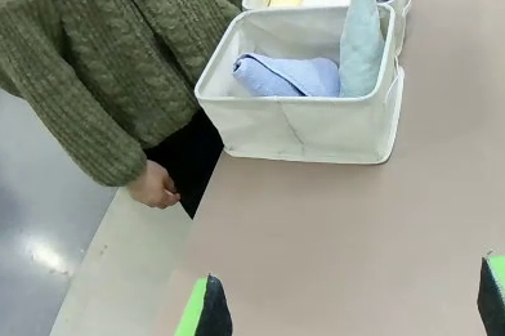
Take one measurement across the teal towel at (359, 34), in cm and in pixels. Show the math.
Actual size: about 6.0 cm
Edges: (342, 34), (382, 36)
Apparent size = sqrt((382 - 342)^2 + (36 - 34)^2) = 40 px
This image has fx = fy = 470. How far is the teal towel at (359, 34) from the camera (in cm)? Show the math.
Depth = focal length * actual size / apparent size = 470 * 6.0 / 40 = 70.5 cm
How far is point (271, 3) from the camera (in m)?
0.919
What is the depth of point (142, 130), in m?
0.738
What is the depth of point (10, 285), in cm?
182.1
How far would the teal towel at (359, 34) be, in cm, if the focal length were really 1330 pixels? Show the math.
Depth = focal length * actual size / apparent size = 1330 * 6.0 / 40 = 199.5 cm
